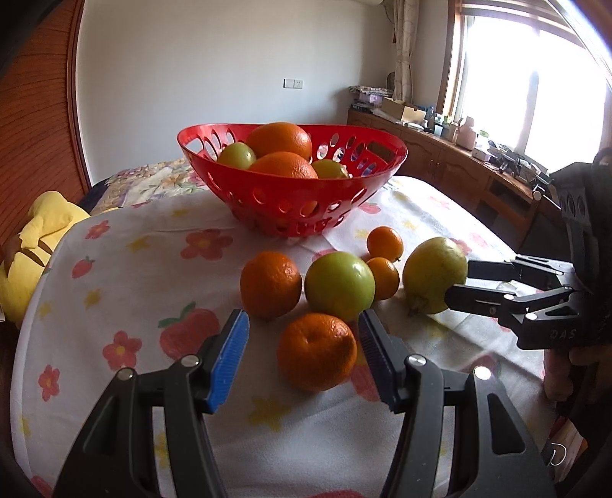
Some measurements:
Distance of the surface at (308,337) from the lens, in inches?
5 in

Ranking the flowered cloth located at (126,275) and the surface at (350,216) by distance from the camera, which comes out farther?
the surface at (350,216)

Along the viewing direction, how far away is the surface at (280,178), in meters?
0.15 m

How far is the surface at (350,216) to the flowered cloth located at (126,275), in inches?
10 in

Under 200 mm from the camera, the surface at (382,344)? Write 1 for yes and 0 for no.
1

